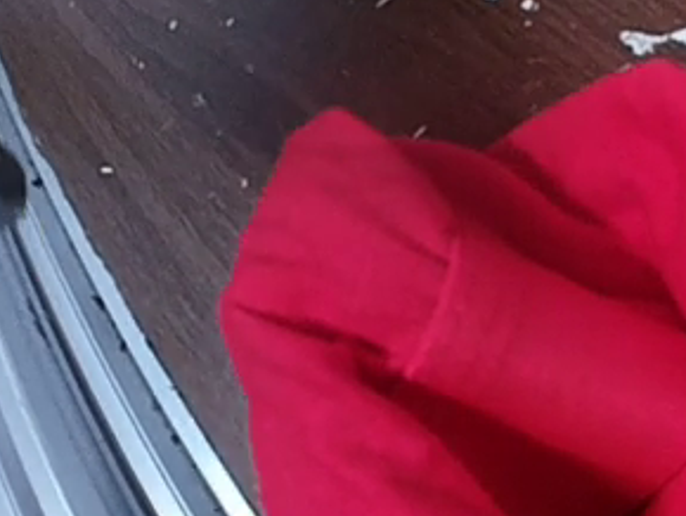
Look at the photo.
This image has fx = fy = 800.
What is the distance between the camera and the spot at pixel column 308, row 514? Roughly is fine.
The camera is 74 mm from the spot at pixel column 308, row 514.

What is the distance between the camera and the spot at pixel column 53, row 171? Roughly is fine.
The camera is 203 mm from the spot at pixel column 53, row 171.

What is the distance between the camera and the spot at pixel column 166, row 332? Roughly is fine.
The camera is 160 mm from the spot at pixel column 166, row 332.

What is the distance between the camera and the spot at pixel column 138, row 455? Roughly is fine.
The camera is 183 mm from the spot at pixel column 138, row 455.

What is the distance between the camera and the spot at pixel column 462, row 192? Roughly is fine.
The camera is 88 mm from the spot at pixel column 462, row 192.

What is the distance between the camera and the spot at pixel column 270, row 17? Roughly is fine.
The camera is 167 mm from the spot at pixel column 270, row 17.

